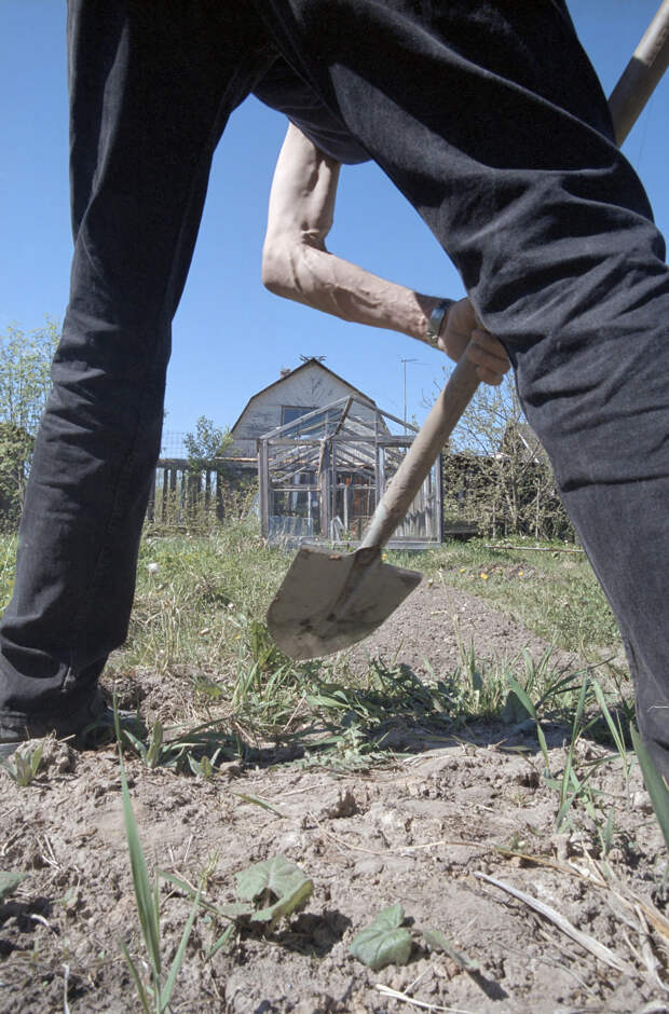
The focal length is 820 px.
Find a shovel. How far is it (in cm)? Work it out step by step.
Location: (363, 576)
Endpoints: (296, 658), (475, 367)
Apparent span = √((475 − 296)² + (658 − 367)²) = 342 px
True span ≈ 53.0 cm
Depth = focal length × true span ÷ apparent span = 820 × 53.0 ÷ 342 = 127.1 cm
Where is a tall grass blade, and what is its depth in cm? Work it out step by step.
Location: (139, 874)
Endpoints: (115, 701), (159, 988)
Apparent span = √((159 − 115)² + (988 − 701)²) = 290 px
True span ≈ 22.9 cm
Depth = focal length × true span ÷ apparent span = 820 × 22.9 ÷ 290 = 64.8 cm
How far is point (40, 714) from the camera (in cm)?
105.2
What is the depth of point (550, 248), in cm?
73.4
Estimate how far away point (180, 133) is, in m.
1.059
